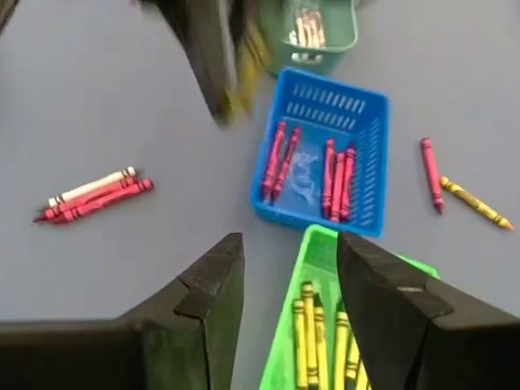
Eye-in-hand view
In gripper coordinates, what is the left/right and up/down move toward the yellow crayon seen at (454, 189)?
right 8.0 inches; down 2.8 inches

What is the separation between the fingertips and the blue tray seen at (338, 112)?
11.4 inches

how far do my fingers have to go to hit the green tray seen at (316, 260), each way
right 1.7 inches; down 4.4 inches; forward 7.0 inches

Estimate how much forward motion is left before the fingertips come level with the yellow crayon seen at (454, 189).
10.2 inches

